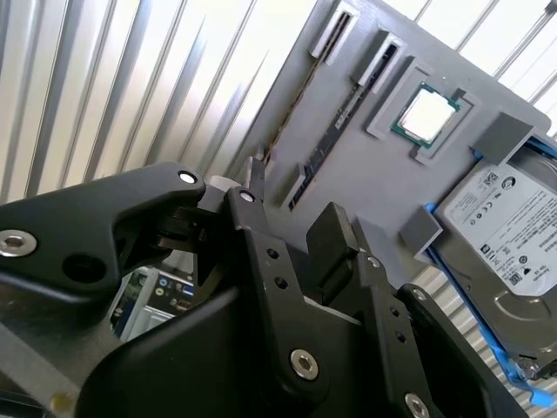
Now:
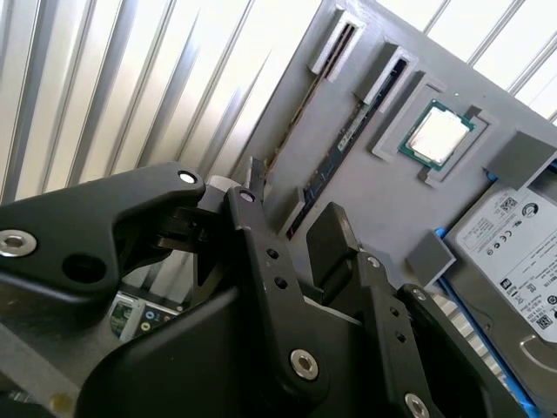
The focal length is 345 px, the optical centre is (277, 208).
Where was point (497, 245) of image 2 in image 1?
[479, 215]
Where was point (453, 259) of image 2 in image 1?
[441, 229]
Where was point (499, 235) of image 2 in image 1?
[481, 207]
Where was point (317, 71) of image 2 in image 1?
[316, 55]
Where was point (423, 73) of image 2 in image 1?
[413, 57]
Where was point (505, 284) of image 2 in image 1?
[484, 249]
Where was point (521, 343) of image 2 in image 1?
[496, 298]
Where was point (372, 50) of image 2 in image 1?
[366, 37]
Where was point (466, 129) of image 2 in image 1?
[453, 109]
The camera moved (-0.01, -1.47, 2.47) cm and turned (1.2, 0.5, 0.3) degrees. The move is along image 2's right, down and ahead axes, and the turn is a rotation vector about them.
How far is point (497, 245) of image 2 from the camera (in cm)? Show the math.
Match in image 1: (479, 215)
Lens distortion: small
Without the rotation = (479, 215) rotated by (-1.2, -0.5, -0.3) degrees = (475, 221)
Parallax in y = 221 − 245 = -24 px
Pixels from centre = 221 − 208 = 13 px
Depth = (focal length × move down − pixels from centre × move ahead) ÷ parallax = (345 × (-1.47) − 13 × 2.47) ÷ (-24) = (-507.15 − 32.11) ÷ (-24) = -539.26 ÷ (-24) = 22.5 cm
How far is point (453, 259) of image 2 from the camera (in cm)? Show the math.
Match in image 1: (441, 229)
Lens distortion: small
Without the rotation = (441, 229) rotated by (-1.2, -0.5, -0.3) degrees = (438, 235)
Parallax in y = 235 − 259 = -24 px
Pixels from centre = 235 − 208 = 27 px
Depth = (focal length × move down − pixels from centre × move ahead) ÷ parallax = (345 × (-1.47) − 27 × 2.47) ÷ (-24) = (-507.15 − 66.69) ÷ (-24) = -573.84 ÷ (-24) = 23.9 cm
